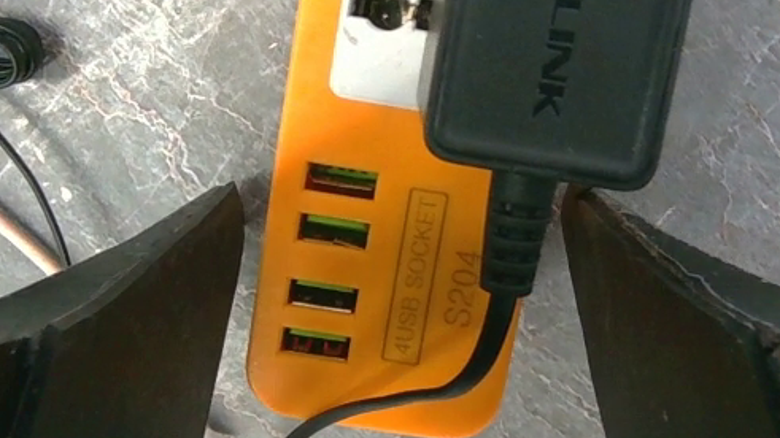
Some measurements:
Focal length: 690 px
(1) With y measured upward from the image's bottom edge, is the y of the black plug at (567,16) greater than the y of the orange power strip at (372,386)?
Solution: Yes
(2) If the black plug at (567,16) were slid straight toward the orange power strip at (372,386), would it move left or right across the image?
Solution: Left
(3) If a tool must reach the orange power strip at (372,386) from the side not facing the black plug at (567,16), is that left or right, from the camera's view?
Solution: Left
